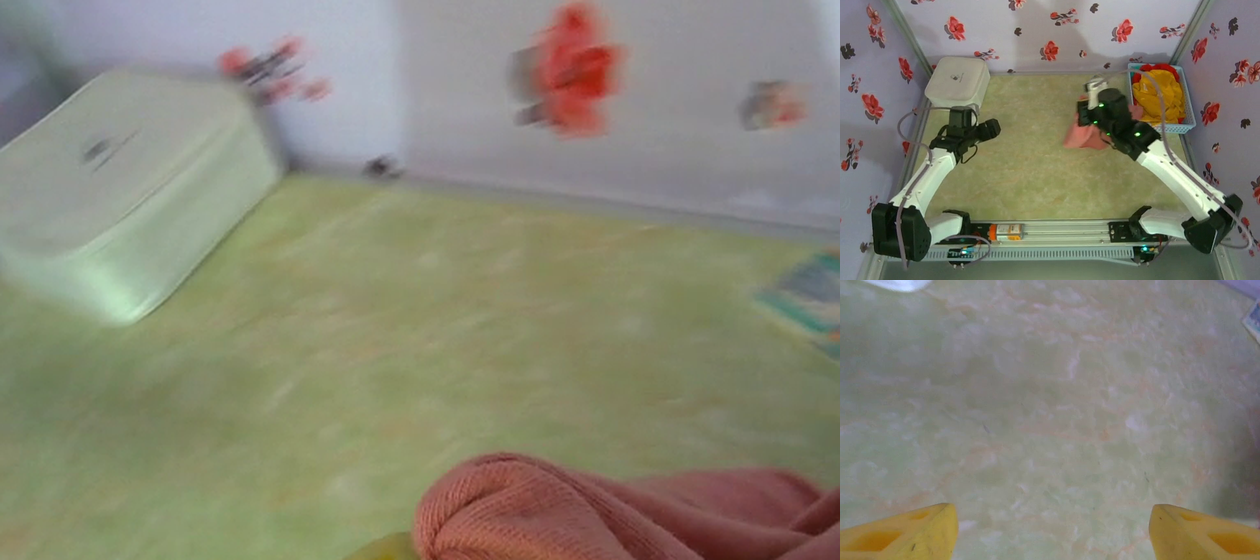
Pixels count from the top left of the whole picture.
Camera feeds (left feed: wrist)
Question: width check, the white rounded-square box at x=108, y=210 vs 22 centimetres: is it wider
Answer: yes

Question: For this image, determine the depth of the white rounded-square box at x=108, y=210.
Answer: 54.4 centimetres

